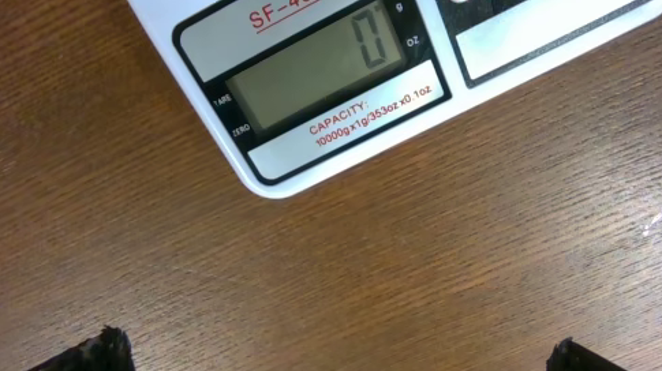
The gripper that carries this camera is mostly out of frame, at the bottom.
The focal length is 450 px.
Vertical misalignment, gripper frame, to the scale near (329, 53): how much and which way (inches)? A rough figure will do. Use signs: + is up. +2
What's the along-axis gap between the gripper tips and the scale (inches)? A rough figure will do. 3
